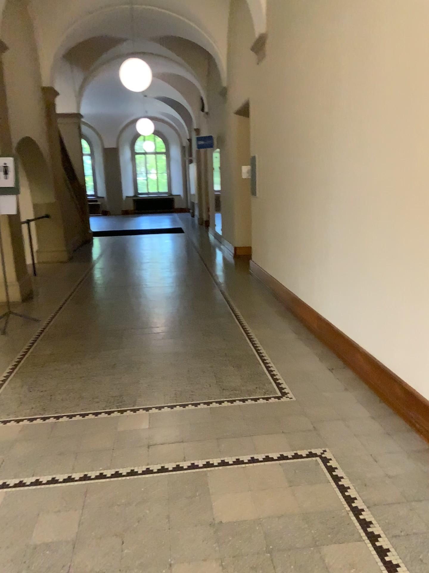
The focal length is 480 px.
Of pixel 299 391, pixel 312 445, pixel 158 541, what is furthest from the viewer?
pixel 299 391

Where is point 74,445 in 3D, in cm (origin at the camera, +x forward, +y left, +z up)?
(277, 81, -96)

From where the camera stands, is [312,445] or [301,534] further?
[312,445]

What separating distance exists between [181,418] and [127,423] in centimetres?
34

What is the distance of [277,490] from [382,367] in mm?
1342

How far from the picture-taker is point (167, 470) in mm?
2496

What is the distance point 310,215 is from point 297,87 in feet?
4.43

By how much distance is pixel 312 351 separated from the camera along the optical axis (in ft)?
13.7

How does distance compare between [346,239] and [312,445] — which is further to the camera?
[346,239]

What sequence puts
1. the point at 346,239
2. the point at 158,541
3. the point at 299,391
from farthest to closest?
the point at 346,239
the point at 299,391
the point at 158,541

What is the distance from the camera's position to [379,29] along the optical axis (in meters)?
3.06

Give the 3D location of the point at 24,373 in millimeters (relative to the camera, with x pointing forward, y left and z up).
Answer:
(3840, 1526, -754)

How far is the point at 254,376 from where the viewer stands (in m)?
3.68

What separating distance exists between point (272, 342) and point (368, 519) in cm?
238

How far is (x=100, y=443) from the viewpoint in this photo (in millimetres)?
2779

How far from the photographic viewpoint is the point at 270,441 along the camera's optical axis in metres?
2.75

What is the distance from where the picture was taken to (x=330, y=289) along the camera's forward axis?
167 inches

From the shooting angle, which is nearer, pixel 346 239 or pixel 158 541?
pixel 158 541

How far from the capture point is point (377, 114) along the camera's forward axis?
3148 mm

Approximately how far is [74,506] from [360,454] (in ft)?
4.88

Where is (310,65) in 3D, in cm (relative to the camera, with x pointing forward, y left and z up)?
(444, -91, 201)

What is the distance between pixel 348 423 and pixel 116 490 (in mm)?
1424

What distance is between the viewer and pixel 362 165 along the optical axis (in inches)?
135
